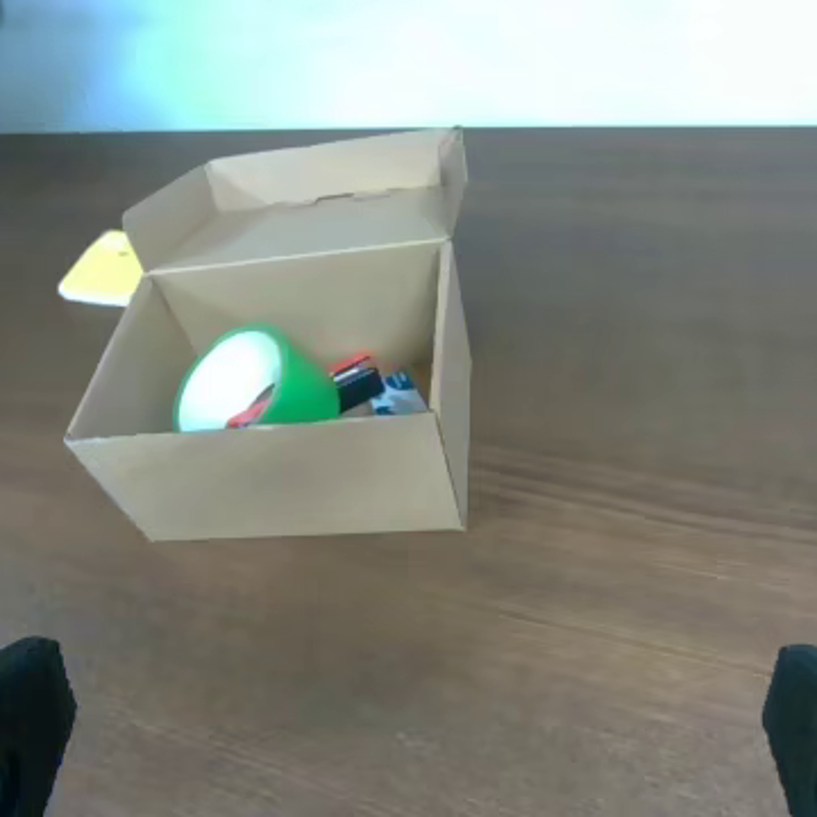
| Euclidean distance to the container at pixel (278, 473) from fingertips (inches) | 11.4 |
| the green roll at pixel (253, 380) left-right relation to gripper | left |
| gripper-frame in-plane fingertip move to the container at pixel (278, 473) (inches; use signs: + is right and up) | -2.9, -4.6 |
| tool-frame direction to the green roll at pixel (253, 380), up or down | down |
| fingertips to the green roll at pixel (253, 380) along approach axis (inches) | 12.3 |
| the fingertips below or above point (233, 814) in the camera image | above |
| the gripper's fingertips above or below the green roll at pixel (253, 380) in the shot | below |
